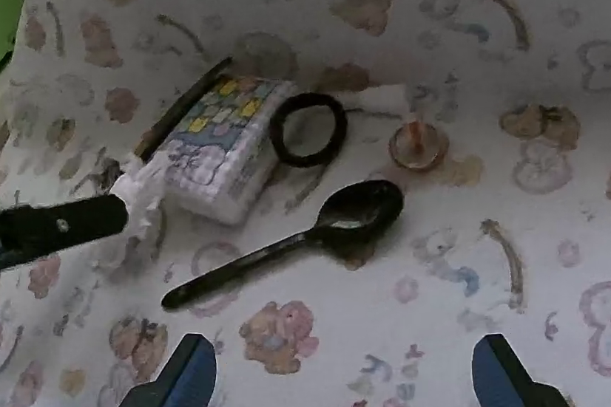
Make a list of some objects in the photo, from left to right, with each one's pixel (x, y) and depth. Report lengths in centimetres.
colorful patterned box: [222, 155], 19.3 cm
black ring: [294, 103], 20.7 cm
black spoon: [355, 216], 18.1 cm
small round brown object: [416, 145], 19.2 cm

